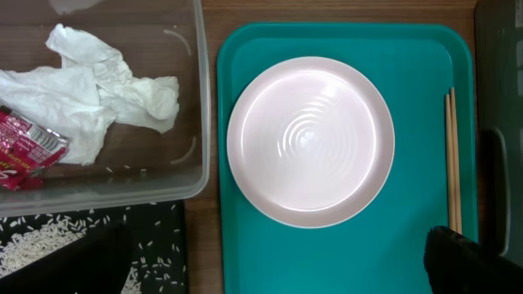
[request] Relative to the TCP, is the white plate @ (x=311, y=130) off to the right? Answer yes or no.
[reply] yes
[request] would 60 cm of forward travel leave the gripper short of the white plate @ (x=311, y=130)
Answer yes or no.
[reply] no
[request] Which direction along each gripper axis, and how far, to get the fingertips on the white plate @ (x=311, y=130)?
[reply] 3.6 cm to the right, 8.1 cm down, 24.2 cm forward
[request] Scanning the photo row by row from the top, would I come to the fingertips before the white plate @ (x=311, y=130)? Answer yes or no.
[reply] no
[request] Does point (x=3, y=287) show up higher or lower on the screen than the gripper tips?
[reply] lower
